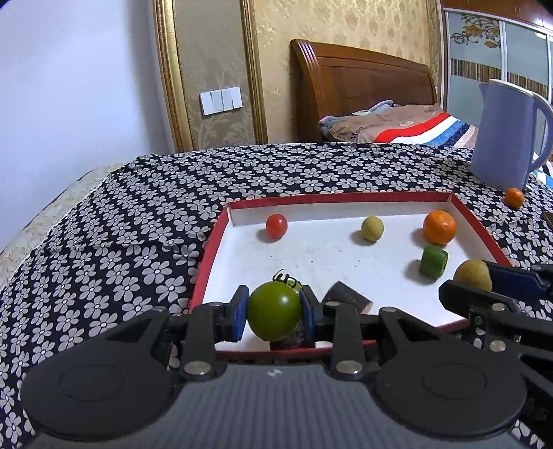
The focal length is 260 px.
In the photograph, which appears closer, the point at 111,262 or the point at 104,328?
the point at 104,328

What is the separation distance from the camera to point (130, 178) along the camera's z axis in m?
0.542

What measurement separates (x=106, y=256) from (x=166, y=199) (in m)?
0.162

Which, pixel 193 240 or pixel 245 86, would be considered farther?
pixel 245 86

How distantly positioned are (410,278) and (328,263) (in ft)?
0.295

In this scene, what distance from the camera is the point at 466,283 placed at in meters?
0.115

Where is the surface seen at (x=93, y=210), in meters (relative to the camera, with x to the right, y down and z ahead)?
(-0.367, -0.039, 0.434)

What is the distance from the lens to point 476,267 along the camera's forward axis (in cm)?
11.6

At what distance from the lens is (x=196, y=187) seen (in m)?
0.459

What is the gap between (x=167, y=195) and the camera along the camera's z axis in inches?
17.71

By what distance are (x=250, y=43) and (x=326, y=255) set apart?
98.4cm

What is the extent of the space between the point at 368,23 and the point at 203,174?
1.668m

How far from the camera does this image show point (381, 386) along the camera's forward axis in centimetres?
4.9

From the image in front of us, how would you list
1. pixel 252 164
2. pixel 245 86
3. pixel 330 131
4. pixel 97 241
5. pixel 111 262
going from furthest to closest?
pixel 330 131 > pixel 245 86 > pixel 252 164 > pixel 97 241 > pixel 111 262

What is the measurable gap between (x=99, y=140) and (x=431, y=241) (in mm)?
1005

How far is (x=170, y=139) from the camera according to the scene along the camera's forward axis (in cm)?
88.6

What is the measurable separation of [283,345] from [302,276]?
97 mm

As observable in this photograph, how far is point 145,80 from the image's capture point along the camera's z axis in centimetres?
76.4

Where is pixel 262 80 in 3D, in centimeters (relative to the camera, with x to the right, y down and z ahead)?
(-4.9, -66.6, 101.6)

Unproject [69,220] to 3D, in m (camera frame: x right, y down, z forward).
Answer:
(-0.423, -0.021, 0.414)

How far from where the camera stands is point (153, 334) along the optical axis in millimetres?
77

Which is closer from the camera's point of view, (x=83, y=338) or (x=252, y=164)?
(x=83, y=338)

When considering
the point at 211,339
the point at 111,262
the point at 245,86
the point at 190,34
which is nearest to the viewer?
the point at 211,339
